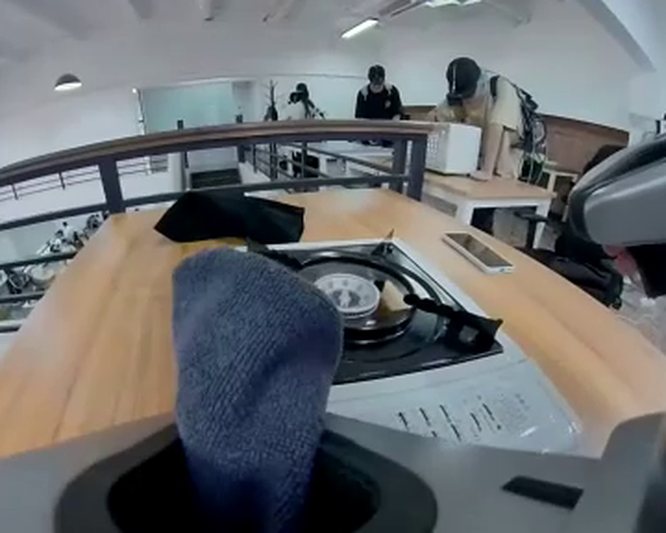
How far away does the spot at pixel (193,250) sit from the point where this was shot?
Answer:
51 cm.
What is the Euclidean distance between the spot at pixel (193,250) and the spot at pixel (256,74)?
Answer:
569 cm.
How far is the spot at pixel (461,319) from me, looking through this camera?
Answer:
24 cm.
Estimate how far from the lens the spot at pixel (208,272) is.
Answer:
9 cm.
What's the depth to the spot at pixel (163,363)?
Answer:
26 cm.
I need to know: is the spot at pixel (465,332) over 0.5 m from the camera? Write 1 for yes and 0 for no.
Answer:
0
